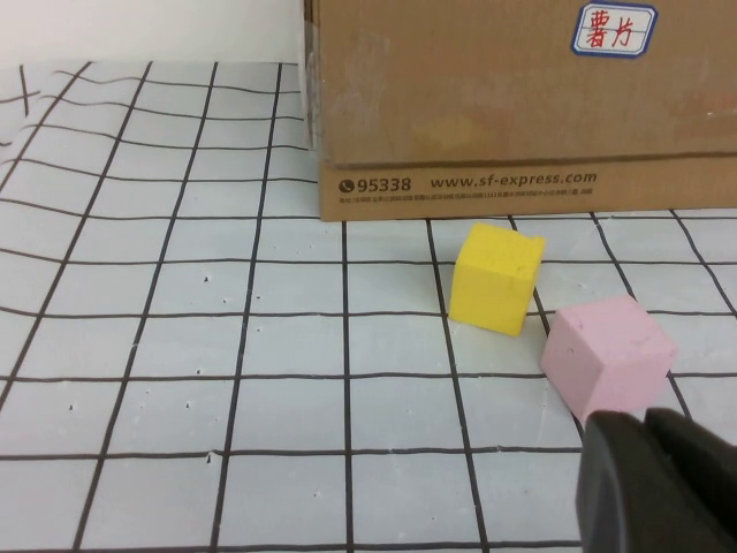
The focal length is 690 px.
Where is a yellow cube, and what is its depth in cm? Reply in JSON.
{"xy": [495, 278], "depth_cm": 30.6}
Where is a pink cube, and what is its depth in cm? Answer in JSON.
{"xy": [605, 356], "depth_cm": 26.9}
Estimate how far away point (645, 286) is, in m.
0.353
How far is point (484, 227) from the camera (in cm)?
33.0
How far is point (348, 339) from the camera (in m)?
0.322
